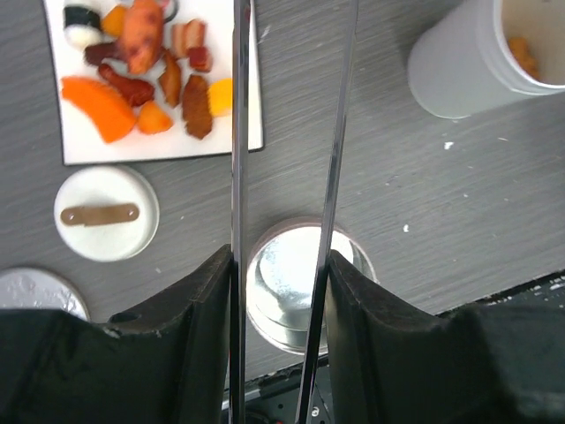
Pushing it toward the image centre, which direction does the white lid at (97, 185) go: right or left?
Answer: Right
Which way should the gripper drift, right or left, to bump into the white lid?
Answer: Left
